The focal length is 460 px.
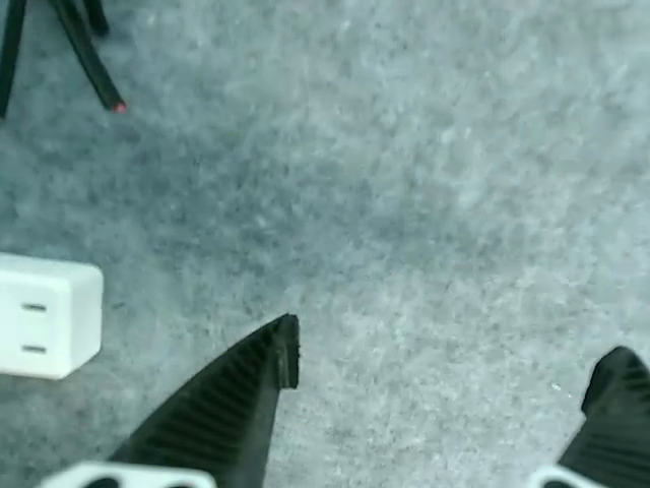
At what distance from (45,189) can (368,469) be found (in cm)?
13.4

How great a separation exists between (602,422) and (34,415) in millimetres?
160

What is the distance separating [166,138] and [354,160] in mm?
56

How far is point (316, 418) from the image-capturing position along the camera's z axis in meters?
0.150

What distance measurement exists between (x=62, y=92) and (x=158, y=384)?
0.303 ft

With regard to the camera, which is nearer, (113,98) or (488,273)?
(113,98)

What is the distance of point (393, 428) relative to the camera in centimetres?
15.2

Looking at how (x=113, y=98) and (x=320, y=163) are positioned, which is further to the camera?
(x=320, y=163)

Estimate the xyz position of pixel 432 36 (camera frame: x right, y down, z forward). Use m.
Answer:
(0.028, -0.061, 0.134)

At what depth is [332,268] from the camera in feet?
0.465

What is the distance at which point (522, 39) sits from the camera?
5.36 inches

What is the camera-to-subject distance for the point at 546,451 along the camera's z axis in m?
0.156

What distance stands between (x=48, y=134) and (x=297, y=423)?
116mm

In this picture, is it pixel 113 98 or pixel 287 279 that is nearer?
pixel 113 98

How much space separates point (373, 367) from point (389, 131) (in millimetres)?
75

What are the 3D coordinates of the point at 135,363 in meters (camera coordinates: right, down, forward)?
(-0.063, 0.038, 0.145)

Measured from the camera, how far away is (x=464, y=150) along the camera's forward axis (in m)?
0.138

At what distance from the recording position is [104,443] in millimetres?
149

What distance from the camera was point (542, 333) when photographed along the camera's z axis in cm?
15.0

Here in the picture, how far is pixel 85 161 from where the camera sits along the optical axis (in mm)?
135

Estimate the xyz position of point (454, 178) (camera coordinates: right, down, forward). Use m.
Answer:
(0.036, -0.020, 0.139)
